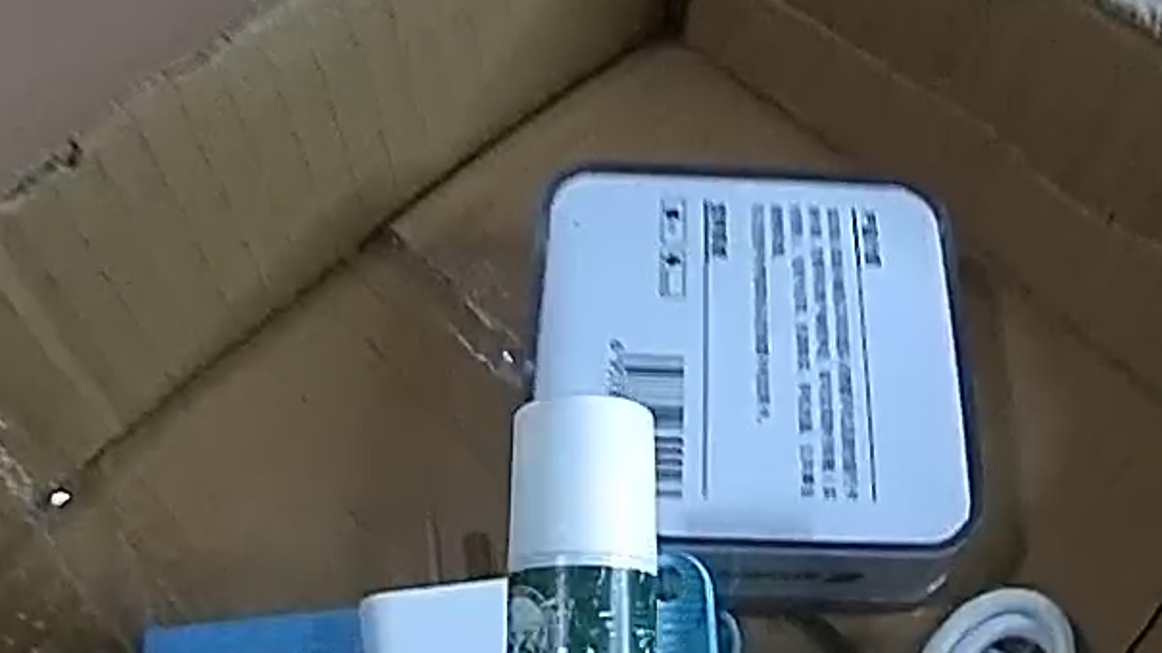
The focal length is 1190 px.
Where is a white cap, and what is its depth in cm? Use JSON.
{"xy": [575, 454], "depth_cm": 12.5}
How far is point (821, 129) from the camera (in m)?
0.236
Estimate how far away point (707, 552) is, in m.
0.168
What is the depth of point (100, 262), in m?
0.182
